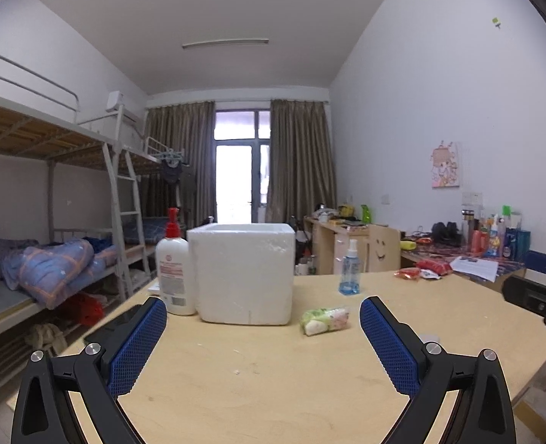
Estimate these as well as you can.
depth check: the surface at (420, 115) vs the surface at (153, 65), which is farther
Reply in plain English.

Looking at the surface at (420, 115) and the surface at (153, 65), the one further back is the surface at (153, 65).

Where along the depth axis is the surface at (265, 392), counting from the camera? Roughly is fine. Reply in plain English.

From the lens, the surface at (265, 392) is about 0.2 m away.

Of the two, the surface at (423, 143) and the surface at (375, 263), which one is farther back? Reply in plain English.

Given the surface at (423, 143) and the surface at (375, 263), the farther one from the lens is the surface at (423, 143).

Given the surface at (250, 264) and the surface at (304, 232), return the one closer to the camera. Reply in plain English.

The nearer to the camera, of the surface at (250, 264) and the surface at (304, 232), is the surface at (250, 264).

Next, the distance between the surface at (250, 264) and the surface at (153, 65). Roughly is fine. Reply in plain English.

Straight-line distance, the surface at (250, 264) to the surface at (153, 65): 3.8 m.

